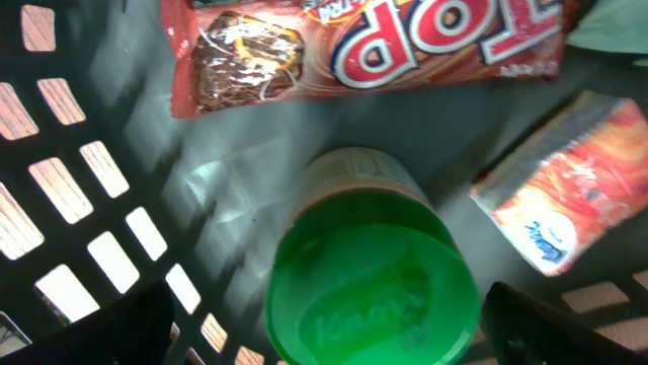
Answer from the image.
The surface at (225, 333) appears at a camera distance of 0.188 metres.
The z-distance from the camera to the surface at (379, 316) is 0.101 metres.
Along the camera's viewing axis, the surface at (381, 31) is 0.131 metres out.
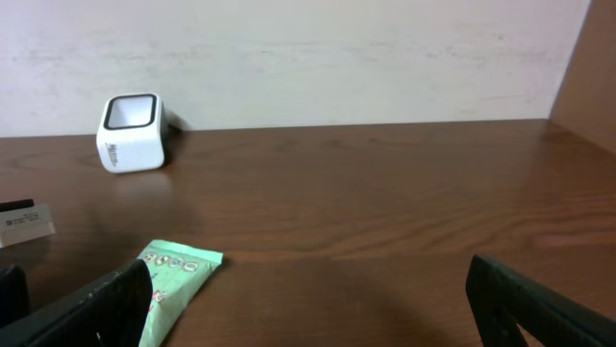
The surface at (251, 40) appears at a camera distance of 0.533 metres.
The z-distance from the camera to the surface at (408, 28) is 0.537 metres.
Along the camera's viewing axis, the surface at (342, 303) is 0.270 metres out.
